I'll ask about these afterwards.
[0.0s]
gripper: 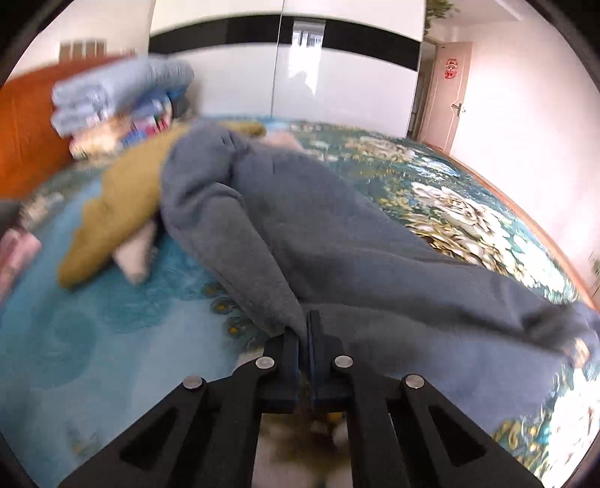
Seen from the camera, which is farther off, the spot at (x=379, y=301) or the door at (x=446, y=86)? the door at (x=446, y=86)
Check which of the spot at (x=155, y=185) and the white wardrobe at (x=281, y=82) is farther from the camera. the white wardrobe at (x=281, y=82)
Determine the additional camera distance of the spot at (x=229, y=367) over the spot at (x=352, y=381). 0.085m
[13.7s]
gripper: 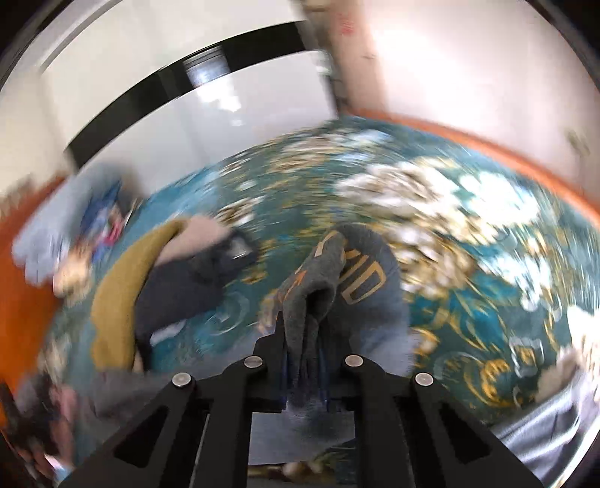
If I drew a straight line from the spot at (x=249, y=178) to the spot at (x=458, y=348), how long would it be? 0.731m
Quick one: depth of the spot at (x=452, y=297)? 0.233m
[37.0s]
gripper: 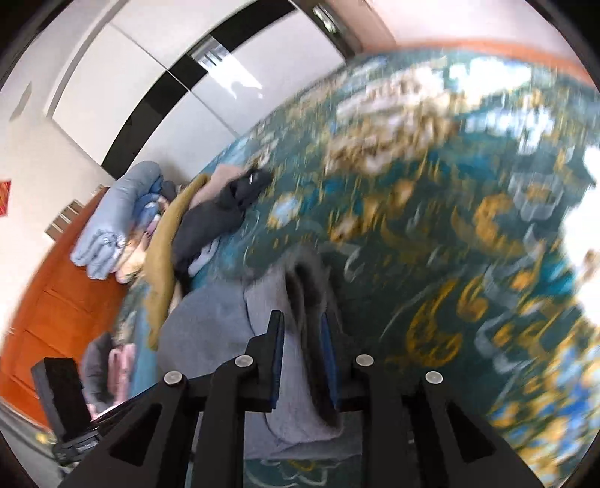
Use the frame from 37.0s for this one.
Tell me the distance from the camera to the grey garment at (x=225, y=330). 0.173m
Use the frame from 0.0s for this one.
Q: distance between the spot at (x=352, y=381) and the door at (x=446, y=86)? 3.491m
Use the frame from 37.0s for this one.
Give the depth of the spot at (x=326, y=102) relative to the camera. 0.603m
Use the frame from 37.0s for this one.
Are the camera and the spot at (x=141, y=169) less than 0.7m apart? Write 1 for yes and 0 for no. 0
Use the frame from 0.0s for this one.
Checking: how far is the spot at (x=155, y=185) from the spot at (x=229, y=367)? 0.229m
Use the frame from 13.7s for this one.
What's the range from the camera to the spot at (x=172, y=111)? 1.033m
